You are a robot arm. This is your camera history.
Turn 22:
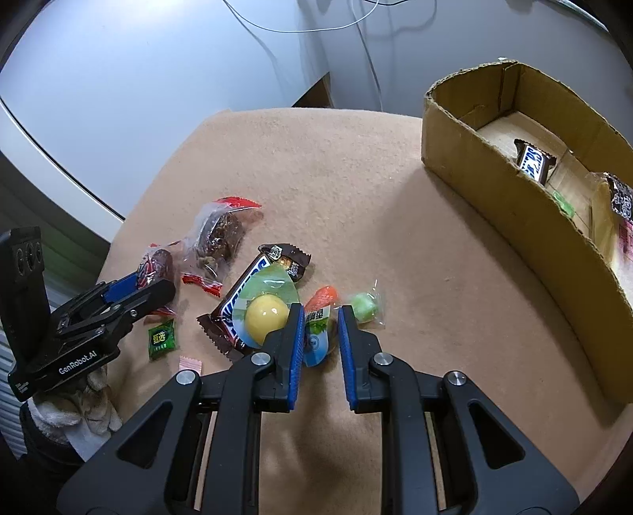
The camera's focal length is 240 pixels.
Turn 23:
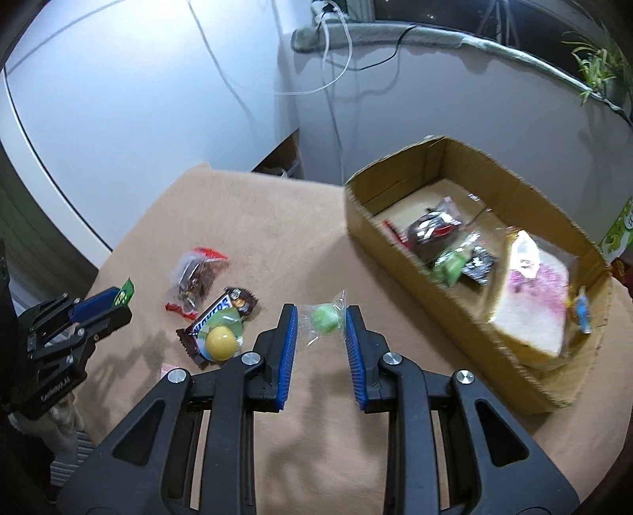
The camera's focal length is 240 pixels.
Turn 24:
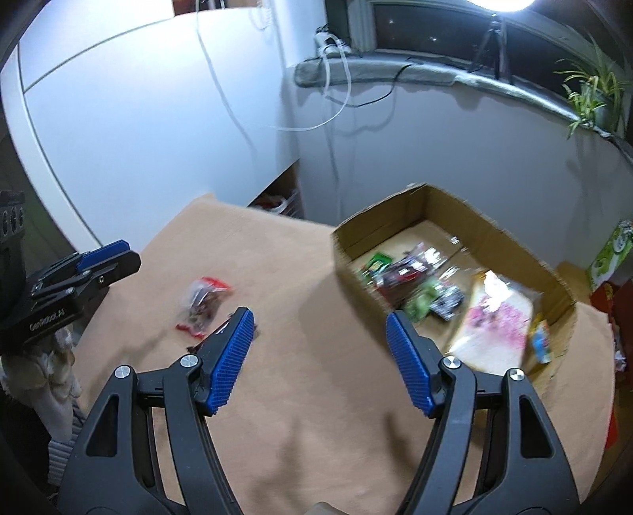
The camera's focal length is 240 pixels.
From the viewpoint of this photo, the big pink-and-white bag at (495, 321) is 179 millimetres away.
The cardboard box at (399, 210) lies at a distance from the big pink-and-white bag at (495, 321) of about 181 millimetres.
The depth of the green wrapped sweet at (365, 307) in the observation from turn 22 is 127 millimetres.
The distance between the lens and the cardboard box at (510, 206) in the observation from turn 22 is 99 millimetres.
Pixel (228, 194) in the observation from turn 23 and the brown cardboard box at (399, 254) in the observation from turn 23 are 261 millimetres apart.
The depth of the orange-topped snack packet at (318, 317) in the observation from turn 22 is 115 millimetres.
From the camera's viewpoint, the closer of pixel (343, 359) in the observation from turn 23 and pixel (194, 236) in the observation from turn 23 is pixel (343, 359) in the observation from turn 23.
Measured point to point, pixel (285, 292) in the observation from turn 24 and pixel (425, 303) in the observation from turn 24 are 160 millimetres apart.
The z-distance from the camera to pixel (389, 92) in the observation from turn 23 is 501 millimetres.
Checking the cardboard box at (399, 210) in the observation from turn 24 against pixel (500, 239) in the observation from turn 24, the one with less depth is pixel (500, 239) in the observation from turn 24.
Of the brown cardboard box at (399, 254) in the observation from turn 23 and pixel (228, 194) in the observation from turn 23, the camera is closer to the brown cardboard box at (399, 254) in the observation from turn 23.
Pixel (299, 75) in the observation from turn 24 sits 545 millimetres from the camera.
